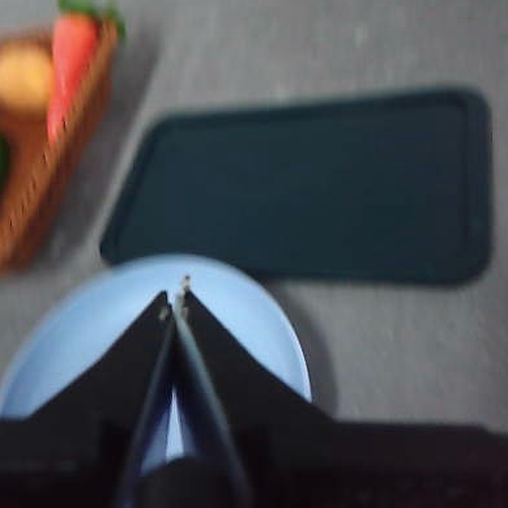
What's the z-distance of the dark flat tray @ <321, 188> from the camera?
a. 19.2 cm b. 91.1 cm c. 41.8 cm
c.

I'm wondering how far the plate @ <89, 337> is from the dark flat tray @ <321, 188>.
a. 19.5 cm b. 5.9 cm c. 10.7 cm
a.

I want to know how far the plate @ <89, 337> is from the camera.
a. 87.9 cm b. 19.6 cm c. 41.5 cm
c.

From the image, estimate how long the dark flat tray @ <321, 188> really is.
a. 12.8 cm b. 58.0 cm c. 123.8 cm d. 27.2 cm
d.

